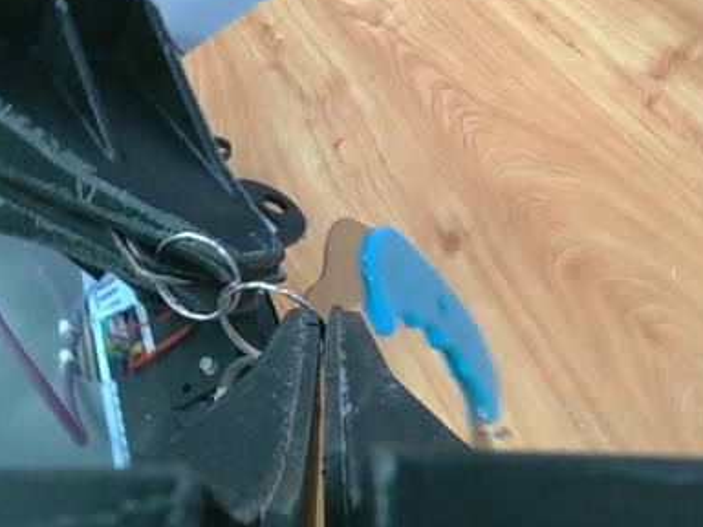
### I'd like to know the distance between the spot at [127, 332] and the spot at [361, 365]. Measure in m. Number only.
0.462

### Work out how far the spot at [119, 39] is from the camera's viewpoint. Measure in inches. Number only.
7.3

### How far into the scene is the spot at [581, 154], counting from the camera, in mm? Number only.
460

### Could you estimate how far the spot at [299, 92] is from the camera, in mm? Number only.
604

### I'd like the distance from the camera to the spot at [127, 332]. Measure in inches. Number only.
21.4

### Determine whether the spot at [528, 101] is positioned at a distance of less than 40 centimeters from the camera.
No

